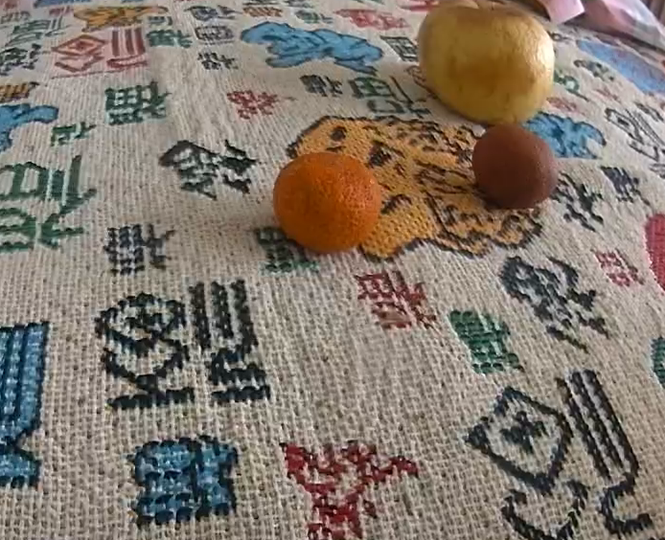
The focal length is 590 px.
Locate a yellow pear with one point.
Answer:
[486,62]

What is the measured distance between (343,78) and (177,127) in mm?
94

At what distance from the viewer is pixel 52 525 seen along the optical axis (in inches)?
4.04

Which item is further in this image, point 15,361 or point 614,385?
point 614,385

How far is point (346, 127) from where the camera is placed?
0.238 metres

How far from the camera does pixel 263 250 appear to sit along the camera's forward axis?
0.579 ft

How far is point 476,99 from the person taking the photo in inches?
9.88

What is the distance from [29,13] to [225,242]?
292mm

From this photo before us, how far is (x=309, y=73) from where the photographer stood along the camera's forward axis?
0.916 feet

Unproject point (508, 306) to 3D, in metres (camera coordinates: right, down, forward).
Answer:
(0.053, 0.009, 0.174)

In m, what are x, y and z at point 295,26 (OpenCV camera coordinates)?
(-0.016, -0.147, 0.334)

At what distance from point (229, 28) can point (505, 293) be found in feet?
0.758

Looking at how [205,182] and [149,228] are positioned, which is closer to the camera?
[149,228]

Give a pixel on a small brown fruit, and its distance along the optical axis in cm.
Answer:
(515, 167), 20.2 cm

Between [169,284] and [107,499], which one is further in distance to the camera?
[169,284]

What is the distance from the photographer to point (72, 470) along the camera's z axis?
4.45 inches

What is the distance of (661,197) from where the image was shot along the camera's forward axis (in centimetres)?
24.5

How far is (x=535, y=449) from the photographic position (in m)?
0.137

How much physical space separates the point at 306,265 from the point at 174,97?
0.118m
